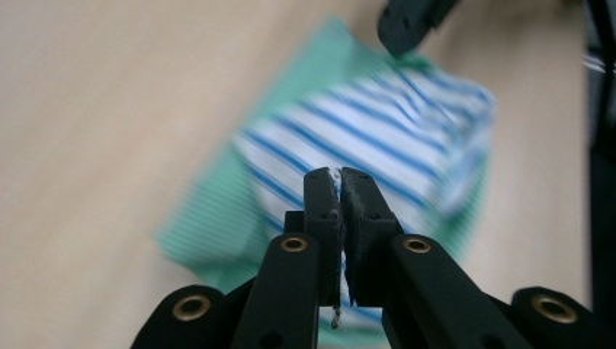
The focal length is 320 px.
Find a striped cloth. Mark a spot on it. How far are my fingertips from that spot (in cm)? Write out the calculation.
Where the fingertips would meet: at (336, 192), depth ~ 11.2 cm
Striped cloth: at (398, 125), depth ~ 18.9 cm
Forward = object depth - fingertip depth = 18.9 - 11.2 = 7.7 cm
Right of the fingertips ~ 4.5 cm
Down from the fingertips ~ -3.6 cm
Total distance = sqrt(forward**2 + right**2 + down**2) = sqrt(7.7**2 + 4.5**2 + (-3.6)**2) = 9.6 cm
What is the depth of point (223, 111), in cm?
19.7
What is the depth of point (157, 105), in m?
0.198
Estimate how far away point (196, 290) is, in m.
0.061
